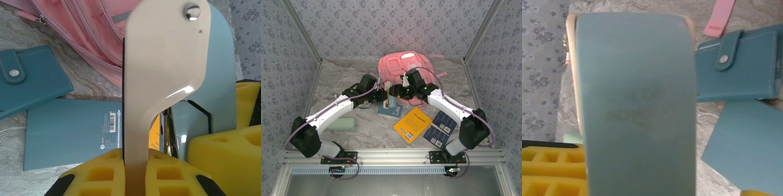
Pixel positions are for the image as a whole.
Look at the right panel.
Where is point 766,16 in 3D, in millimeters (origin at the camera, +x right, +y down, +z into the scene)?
(119, -85, 247)

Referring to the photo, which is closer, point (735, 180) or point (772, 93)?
point (772, 93)

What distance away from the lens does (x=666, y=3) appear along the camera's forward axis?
1.171ft

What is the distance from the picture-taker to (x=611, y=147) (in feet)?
0.204

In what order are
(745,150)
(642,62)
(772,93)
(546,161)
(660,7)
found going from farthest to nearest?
(660,7) → (745,150) → (772,93) → (546,161) → (642,62)

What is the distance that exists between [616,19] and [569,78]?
0.547 m

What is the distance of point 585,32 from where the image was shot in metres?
0.065

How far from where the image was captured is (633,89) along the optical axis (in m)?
0.061

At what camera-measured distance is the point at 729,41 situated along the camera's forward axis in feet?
0.852

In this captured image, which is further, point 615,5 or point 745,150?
point 615,5

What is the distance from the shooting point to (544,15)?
63.0 cm

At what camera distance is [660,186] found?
0.214 ft

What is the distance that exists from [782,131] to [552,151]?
0.634 ft

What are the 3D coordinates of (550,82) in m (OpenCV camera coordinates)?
(-0.273, -0.041, 0.666)

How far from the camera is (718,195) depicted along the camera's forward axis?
0.274 meters

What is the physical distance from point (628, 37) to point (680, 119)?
2.5cm

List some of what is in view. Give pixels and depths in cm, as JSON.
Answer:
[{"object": "teal wallet", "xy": [746, 69], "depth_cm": 23.2}]

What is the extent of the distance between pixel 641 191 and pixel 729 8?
267 mm
